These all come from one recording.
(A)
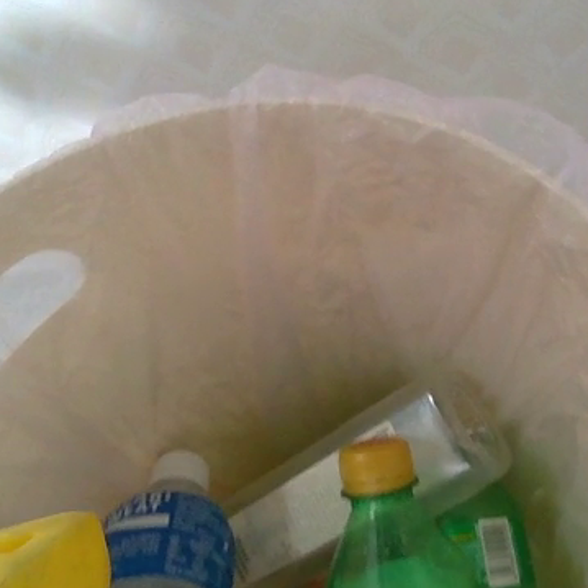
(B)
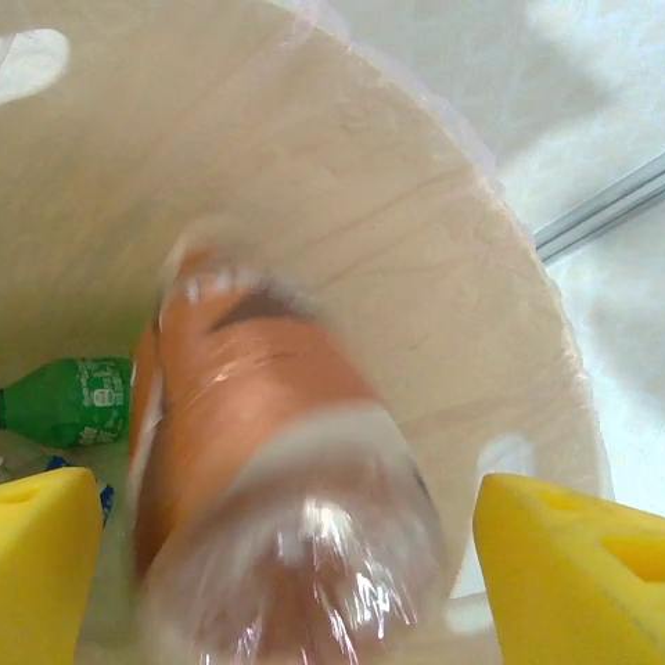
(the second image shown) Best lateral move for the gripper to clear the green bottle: right.
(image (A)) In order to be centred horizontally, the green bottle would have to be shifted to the left.
